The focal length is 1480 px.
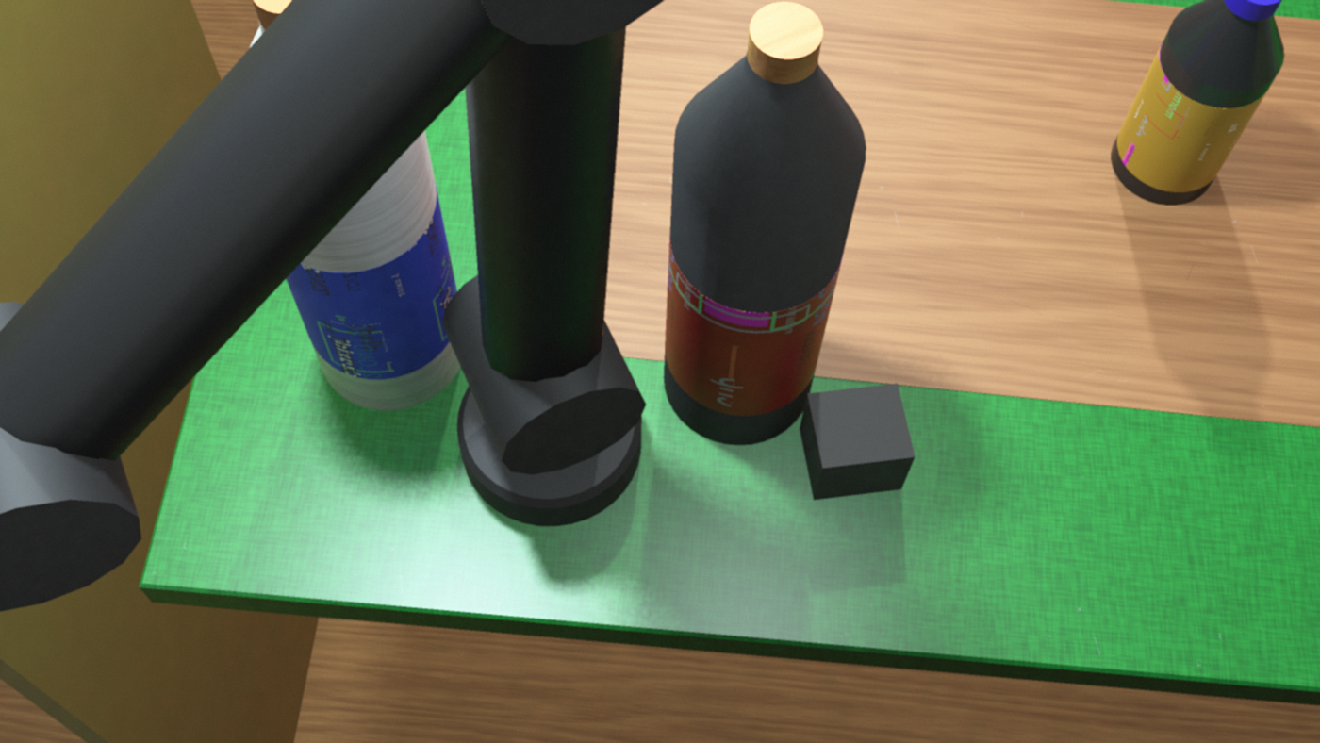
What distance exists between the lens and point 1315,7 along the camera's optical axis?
1.02m

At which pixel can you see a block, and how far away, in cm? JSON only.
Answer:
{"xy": [856, 441], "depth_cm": 81.3}

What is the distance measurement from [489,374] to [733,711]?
108.3 centimetres

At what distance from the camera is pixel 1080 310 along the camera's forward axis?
0.91 meters

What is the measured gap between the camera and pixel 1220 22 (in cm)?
82.8

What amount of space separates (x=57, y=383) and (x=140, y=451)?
0.68 metres

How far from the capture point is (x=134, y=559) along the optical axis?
115.8cm

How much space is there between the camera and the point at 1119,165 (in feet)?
3.10

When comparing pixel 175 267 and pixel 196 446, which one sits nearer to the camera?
pixel 175 267

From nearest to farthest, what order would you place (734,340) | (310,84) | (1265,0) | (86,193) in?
1. (310,84)
2. (734,340)
3. (1265,0)
4. (86,193)

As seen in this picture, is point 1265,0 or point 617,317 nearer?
point 1265,0

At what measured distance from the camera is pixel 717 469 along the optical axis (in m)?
0.85

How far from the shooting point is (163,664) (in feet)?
4.08

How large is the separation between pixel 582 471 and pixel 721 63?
0.33 m

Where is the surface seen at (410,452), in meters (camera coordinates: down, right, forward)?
(0.047, -0.144, 0.856)

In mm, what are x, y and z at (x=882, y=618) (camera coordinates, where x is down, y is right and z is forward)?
(136, 122, 814)

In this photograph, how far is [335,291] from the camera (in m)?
0.75

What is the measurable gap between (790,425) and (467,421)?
18.8 cm
